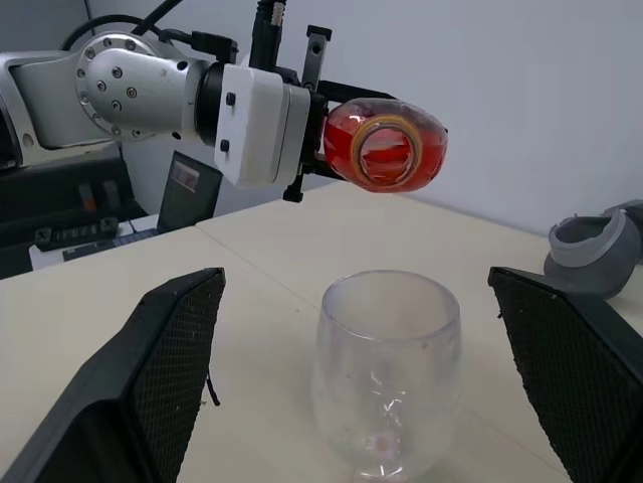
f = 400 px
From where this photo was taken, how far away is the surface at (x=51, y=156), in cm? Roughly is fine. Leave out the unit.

25

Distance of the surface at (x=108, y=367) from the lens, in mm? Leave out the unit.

60

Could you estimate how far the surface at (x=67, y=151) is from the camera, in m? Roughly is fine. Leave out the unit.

0.25

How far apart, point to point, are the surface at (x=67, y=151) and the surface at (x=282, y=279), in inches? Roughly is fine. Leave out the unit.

13

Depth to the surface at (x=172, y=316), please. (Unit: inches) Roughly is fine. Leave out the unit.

3

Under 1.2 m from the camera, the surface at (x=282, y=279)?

Yes.

